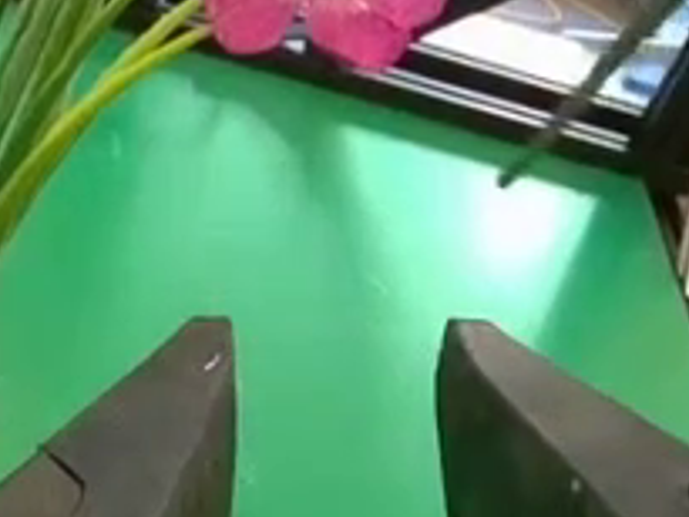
What's the distance to the spot at [667, 344] from the camera position in centimetres? Tell me briefly. -> About 61.1cm from the camera.
What's the distance to the spot at [28, 364] from the camera position in centimetres? Tell me briefly. -> About 44.6cm from the camera.
What's the distance to the spot at [492, 142] from the camera position in centimetres? Tell me briefly. -> About 71.3cm from the camera.
What's the distance to the spot at [361, 300] from the camera position in centimetres? Tell me briefly. -> About 55.0cm from the camera.
What's the distance to the spot at [55, 417] from the camera position in centimetres? Tell me briefly. -> About 43.1cm from the camera.
What's the distance to the spot at [687, 300] from the camera position in centimetres? Tell me briefly. -> About 64.8cm from the camera.
What is the distance between the camera and the spot at [15, 176] in centimetres? Tell me briefly. -> The depth is 21.5cm.
If I drew a straight line from the spot at [667, 344] to the spot at [15, 176], how long would it be in centimetres? Tell me briefly. -> Best guess: 46.5cm.
